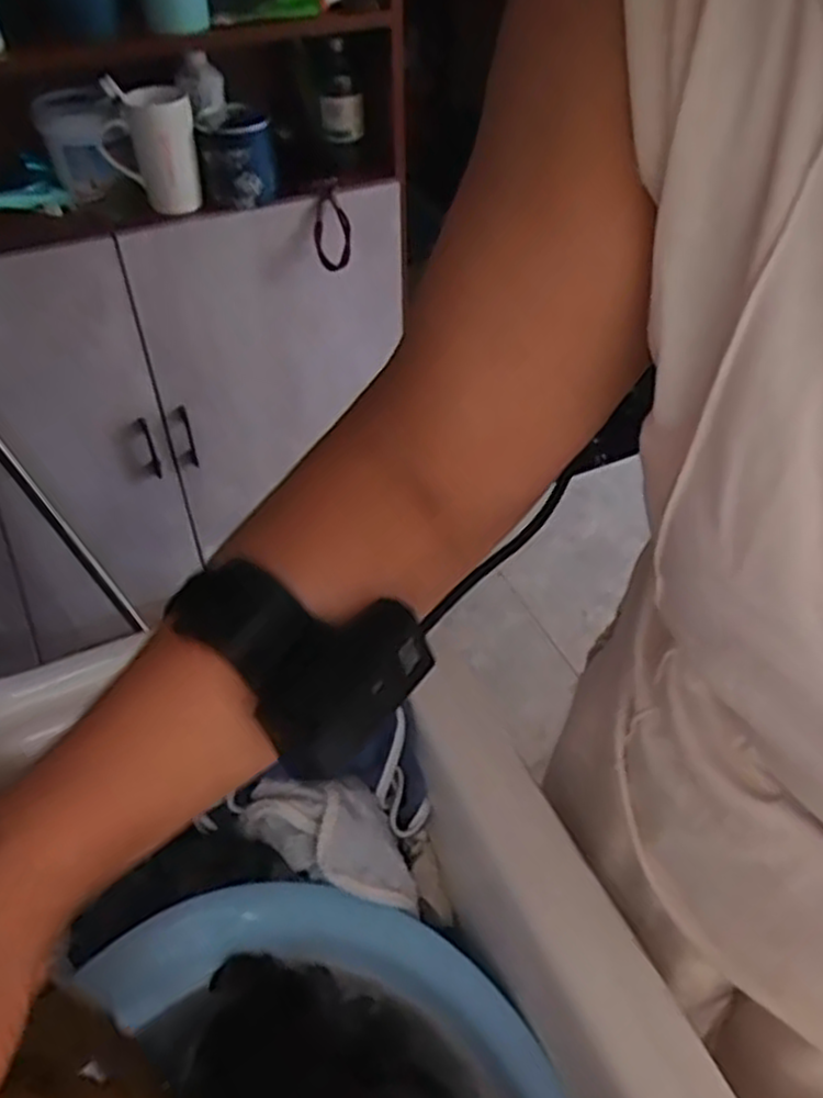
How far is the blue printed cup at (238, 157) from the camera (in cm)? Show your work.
Opposite edges: (239, 104), (239, 210)
Physical span ≈ 15.4 cm
Span in the image = 210 - 104 = 106 px
Focal length ≈ 820 px
Distance = focal length × physical span / span in the image = 820 × 15.4 / 106 = 119.1 cm
